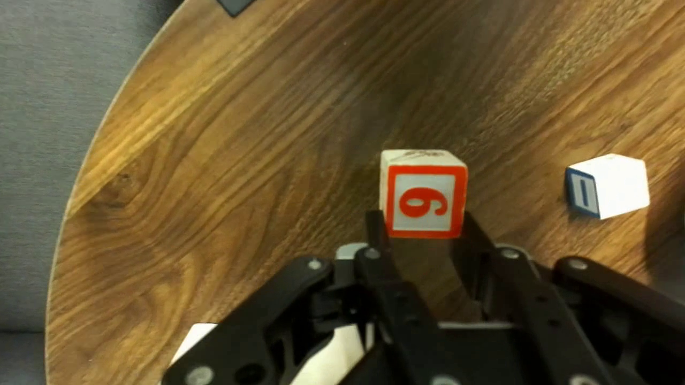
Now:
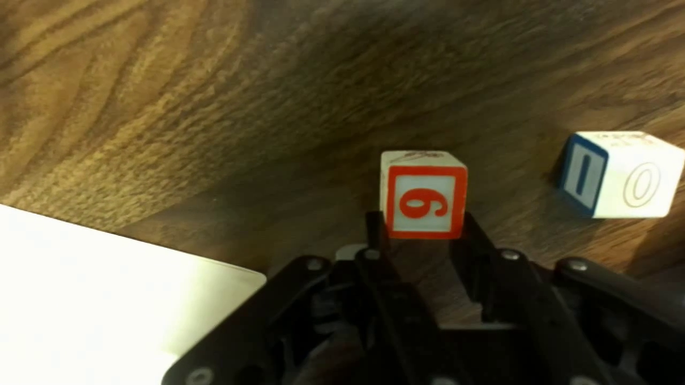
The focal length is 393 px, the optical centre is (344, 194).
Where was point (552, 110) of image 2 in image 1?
[548, 157]
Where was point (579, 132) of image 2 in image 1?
[571, 166]
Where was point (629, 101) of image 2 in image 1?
[596, 137]
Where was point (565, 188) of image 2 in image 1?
[576, 204]
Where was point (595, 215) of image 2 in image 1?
[601, 217]
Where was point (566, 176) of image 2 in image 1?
[574, 197]
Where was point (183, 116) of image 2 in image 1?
[311, 228]
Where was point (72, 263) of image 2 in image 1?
hidden
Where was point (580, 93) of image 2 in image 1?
[562, 141]
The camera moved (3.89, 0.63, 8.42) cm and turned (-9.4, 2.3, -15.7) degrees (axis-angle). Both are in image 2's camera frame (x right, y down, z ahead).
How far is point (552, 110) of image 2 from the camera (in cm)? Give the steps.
In image 1: (548, 157)
Lens distortion: small
Without the rotation = (548, 157) rotated by (9.4, -2.3, 15.7) degrees = (543, 148)
Disparity in y = 148 - 110 = 38 px
Pixels from centre = 148 - 194 = -46 px
Depth = (focal length · move down - pixels from centre · move ahead) / disparity = (393 · 0.63 - (-46) · 8.42) / 38 = (247.59 - (-387.32)) / 38 = 634.91 / 38 = 16.7 cm
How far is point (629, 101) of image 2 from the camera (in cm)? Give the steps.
In image 1: (596, 137)
Lens distortion: small
Without the rotation = (596, 137) rotated by (9.4, -2.3, 15.7) degrees = (594, 142)
Disparity in y = 142 - 101 = 41 px
Pixels from centre = 142 - 194 = -52 px
Depth = (focal length · move down - pixels from centre · move ahead) / disparity = (393 · 0.63 - (-52) · 8.42) / 41 = (247.59 - (-437.84)) / 41 = 685.43 / 41 = 16.7 cm
